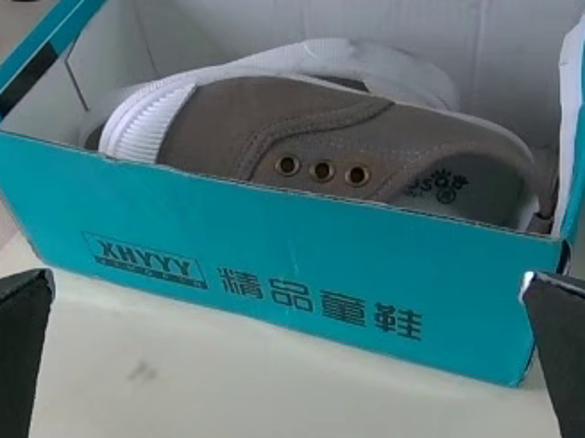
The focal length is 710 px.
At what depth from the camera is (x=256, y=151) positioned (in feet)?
0.881

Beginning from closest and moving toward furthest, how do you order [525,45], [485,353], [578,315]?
[578,315] → [485,353] → [525,45]

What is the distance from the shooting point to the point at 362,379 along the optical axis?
0.276 meters

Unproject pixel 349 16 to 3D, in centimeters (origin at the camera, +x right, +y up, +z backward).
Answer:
(2.5, 9.2, -32.9)

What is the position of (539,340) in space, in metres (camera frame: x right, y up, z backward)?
(0.035, -0.017, -0.103)

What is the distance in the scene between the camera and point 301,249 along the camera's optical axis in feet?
0.823

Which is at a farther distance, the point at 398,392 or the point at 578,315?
the point at 398,392

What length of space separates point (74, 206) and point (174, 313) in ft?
0.214

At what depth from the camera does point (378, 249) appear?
0.237 metres

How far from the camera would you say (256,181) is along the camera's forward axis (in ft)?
0.885

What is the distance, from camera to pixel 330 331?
0.285 meters

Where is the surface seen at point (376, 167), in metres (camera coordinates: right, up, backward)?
(0.030, 0.019, -0.264)

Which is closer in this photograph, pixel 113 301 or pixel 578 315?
pixel 578 315

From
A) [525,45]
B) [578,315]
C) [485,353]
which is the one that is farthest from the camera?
[525,45]

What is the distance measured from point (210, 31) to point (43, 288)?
11.02 inches

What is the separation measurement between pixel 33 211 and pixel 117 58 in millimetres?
96

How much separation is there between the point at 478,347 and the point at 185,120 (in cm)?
13.6

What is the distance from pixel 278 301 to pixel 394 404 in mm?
60

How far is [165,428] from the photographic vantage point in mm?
269

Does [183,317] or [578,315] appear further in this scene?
[183,317]

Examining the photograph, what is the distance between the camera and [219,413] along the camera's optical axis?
0.890 feet

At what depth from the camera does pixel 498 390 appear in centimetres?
26.7

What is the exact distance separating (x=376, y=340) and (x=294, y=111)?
9.4 centimetres
